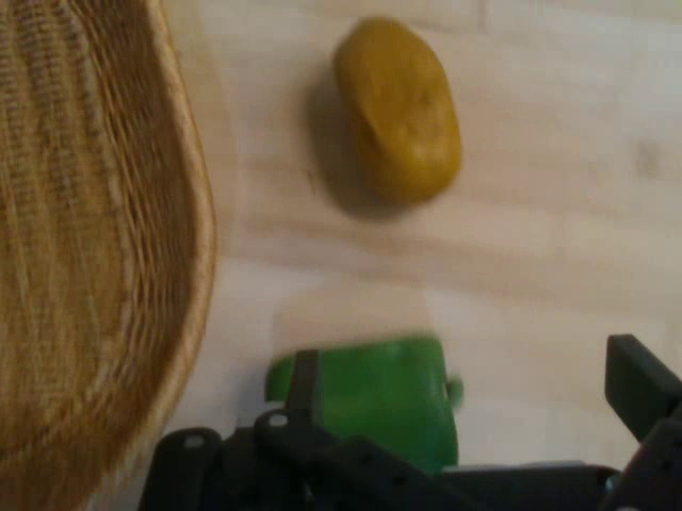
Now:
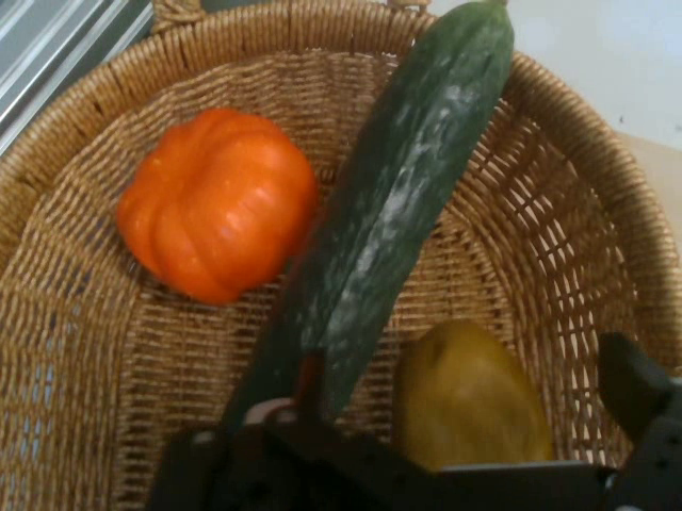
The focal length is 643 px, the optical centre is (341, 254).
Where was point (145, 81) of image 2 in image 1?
out of view
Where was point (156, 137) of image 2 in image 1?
out of view
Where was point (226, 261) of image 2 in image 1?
out of view
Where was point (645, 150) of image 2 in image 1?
out of view
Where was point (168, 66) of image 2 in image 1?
out of view
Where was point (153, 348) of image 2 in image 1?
out of view
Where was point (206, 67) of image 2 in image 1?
out of view
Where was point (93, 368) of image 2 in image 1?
out of view
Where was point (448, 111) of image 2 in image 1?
out of view
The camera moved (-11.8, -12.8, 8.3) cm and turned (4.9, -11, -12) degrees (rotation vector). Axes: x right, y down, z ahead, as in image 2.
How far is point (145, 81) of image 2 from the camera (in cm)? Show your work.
Same point in image 1: out of view, so can't triangulate
Depth by eye ≈ 26.1 cm
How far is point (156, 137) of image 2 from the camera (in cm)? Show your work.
Same point in image 1: out of view, so can't triangulate
Depth by eye ≈ 27.7 cm
